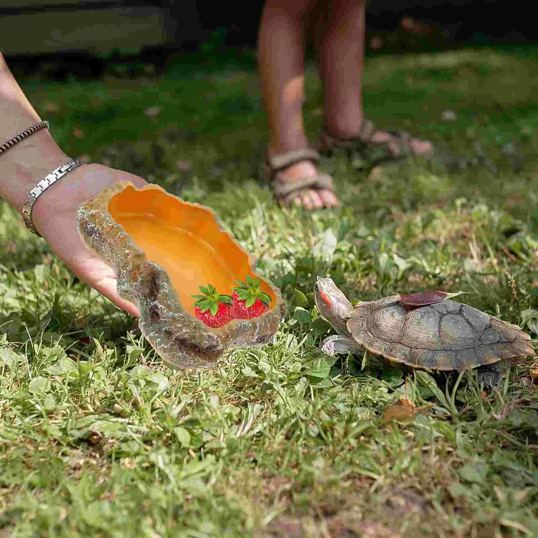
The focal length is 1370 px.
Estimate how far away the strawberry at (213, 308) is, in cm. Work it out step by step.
Edge pixels: (211, 284), (211, 327)
True size ≈ 3.6 cm
Size in pixels = 327 - 284 = 43 px
Depth = focal length · true size / size in pixels = 1370 · 3.6 / 43 = 114.7 cm
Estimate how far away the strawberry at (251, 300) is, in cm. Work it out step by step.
Edge pixels: (248, 276), (248, 319)
True size ≈ 3.7 cm
Size in pixels = 319 - 276 = 43 px
Depth = focal length · true size / size in pixels = 1370 · 3.7 / 43 = 117.9 cm
